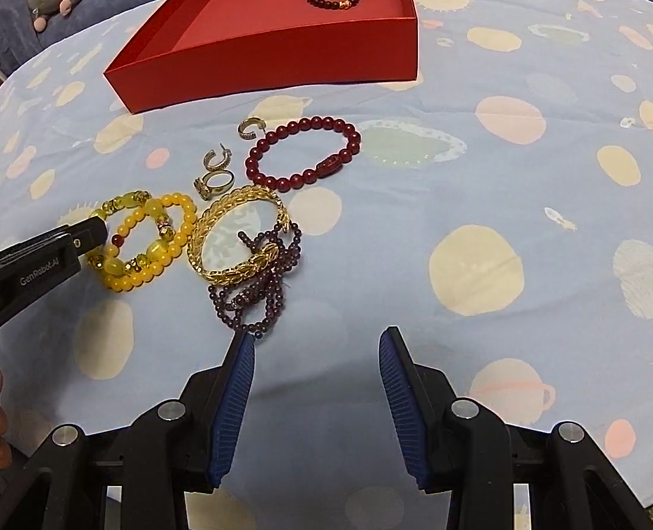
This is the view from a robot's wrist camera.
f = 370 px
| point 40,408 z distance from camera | 6in |
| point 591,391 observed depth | 5in |
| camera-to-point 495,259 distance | 6in |
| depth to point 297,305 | 7in |
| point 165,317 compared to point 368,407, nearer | Point 368,407 |
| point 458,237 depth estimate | 7in |
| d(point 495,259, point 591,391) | 3in |
